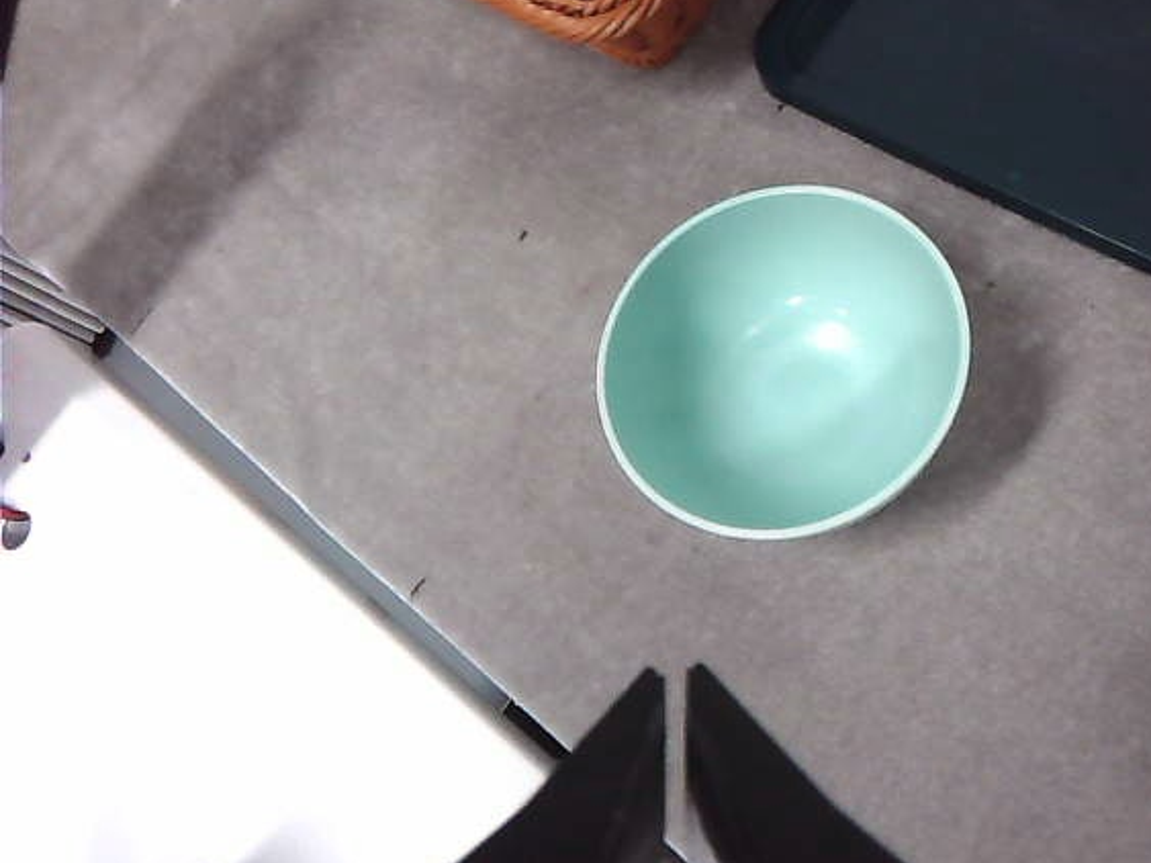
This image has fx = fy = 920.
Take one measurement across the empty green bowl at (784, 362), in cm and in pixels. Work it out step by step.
Physical span ≈ 11.3 cm
Opposite edges: (597, 362), (970, 362)
Span in the image = 970 - 597 = 373 px
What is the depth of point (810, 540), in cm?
33.0
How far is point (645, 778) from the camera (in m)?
0.094
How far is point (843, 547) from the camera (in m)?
0.326
